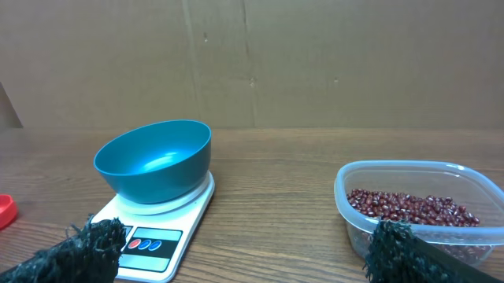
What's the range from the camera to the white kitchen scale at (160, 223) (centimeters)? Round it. 34 cm
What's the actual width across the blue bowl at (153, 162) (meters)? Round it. 0.14 m
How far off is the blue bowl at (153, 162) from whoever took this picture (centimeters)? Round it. 44 cm
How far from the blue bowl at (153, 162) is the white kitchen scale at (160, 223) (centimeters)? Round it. 13 cm
